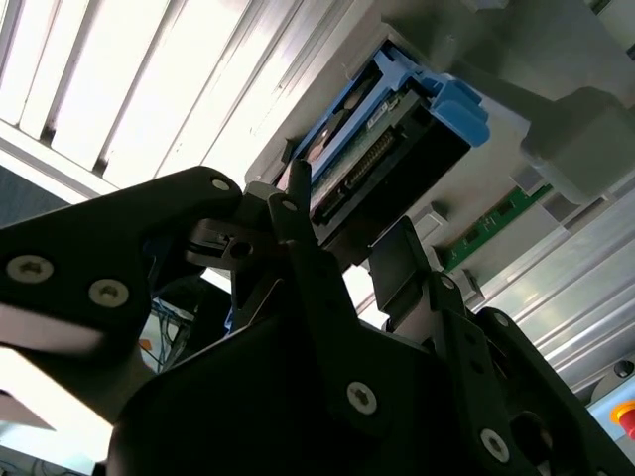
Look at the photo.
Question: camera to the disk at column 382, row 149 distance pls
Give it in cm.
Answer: ~11.9cm

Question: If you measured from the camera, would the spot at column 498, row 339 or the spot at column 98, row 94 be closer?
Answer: the spot at column 498, row 339

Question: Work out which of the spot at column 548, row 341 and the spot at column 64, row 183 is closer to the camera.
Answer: the spot at column 64, row 183

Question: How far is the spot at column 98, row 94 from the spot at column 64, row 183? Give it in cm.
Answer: ~8.0cm

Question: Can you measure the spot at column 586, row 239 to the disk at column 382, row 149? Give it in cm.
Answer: ~26.6cm

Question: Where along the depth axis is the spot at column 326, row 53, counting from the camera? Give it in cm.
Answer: ~23.9cm

